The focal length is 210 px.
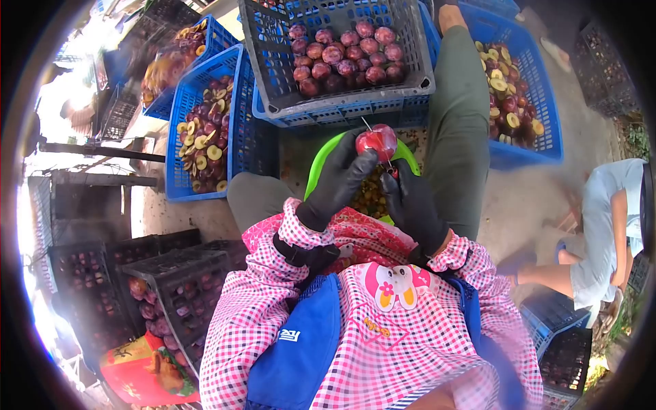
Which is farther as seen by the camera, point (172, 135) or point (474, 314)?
point (172, 135)

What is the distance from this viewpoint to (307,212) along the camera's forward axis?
0.302 m

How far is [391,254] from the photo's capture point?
1.197ft

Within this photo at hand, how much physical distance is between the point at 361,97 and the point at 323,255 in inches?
11.84

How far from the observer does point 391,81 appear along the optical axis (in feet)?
1.473

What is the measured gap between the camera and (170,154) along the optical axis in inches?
23.69

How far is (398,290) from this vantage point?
0.281 m

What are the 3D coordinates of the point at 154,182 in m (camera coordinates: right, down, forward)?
(-1.159, -0.177, 0.935)

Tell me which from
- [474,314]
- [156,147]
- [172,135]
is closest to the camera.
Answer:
[474,314]

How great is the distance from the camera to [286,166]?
81.2 centimetres

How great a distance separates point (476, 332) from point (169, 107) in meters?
1.298

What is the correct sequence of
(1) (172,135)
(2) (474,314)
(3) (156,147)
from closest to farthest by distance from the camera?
1. (2) (474,314)
2. (1) (172,135)
3. (3) (156,147)

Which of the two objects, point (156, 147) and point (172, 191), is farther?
point (156, 147)

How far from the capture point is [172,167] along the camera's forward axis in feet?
2.009

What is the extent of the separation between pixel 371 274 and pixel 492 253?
2.239ft

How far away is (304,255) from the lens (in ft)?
1.096

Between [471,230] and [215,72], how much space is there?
3.399 ft

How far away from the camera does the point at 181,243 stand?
78.9 cm

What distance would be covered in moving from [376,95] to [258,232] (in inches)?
14.98

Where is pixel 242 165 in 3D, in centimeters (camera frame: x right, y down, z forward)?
(-31.6, -15.1, 63.6)

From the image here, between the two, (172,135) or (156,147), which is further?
(156,147)

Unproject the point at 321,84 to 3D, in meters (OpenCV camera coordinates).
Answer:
(-0.045, -0.344, 0.495)

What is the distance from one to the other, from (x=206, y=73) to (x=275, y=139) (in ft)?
1.525
